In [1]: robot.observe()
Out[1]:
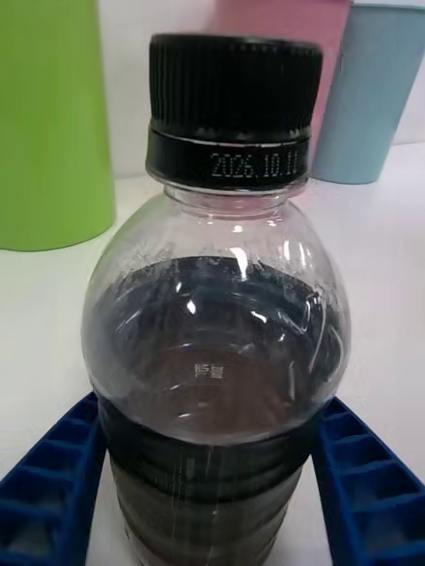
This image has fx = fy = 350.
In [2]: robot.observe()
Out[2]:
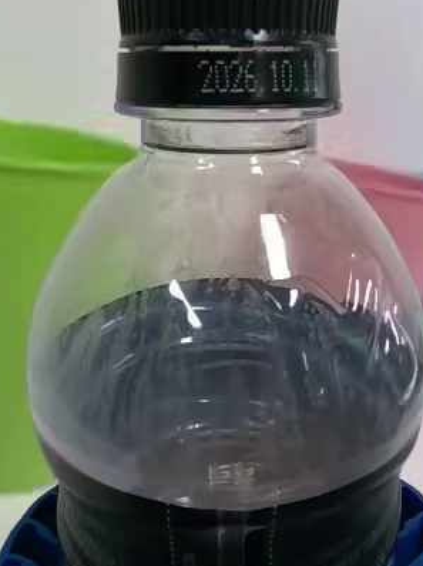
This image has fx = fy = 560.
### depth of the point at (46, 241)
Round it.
around 31 centimeters

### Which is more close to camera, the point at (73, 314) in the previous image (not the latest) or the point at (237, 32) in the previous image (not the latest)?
the point at (73, 314) in the previous image (not the latest)

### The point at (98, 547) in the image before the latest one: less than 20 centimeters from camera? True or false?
true

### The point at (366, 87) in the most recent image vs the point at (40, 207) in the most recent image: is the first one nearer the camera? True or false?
false

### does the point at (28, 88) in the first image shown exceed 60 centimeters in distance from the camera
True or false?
false

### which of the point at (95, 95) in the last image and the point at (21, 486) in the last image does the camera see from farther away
the point at (95, 95) in the last image

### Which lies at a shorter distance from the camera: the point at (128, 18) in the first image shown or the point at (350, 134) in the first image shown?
the point at (128, 18) in the first image shown

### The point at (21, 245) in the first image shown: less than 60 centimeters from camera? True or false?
true

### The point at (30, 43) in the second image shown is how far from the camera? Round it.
around 43 centimeters

